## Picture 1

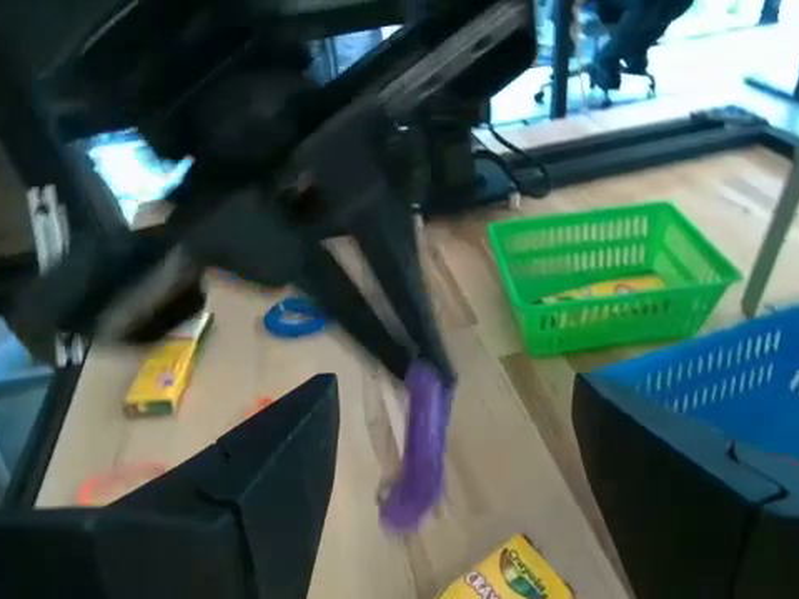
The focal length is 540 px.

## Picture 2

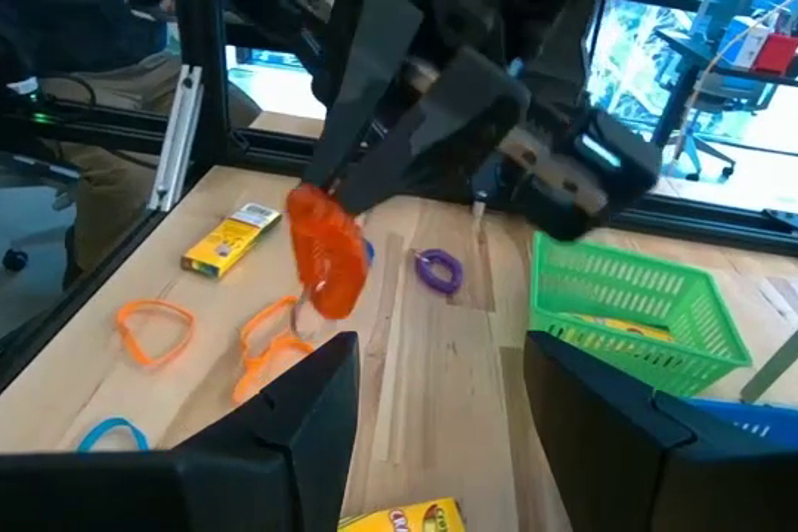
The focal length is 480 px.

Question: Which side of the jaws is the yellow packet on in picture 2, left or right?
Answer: left

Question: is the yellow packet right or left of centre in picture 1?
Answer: right

